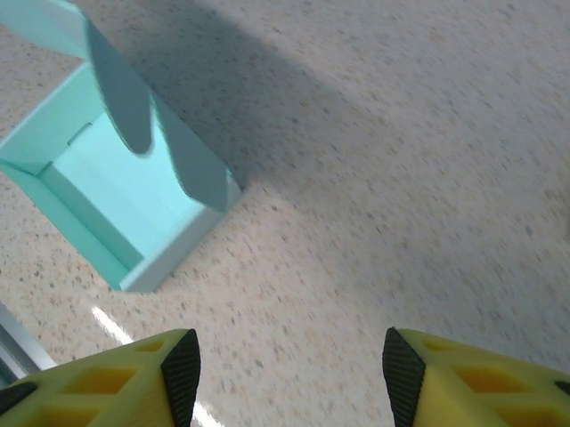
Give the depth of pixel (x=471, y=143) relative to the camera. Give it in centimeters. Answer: 26.3 cm.
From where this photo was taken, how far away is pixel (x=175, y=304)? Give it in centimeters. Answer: 25.2 cm.
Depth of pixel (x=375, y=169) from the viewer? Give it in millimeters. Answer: 265 mm.
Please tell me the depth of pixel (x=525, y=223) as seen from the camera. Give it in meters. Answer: 0.245 m.
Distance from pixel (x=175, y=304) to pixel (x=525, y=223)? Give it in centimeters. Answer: 25.8 cm.
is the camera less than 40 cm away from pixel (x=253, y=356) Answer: Yes.
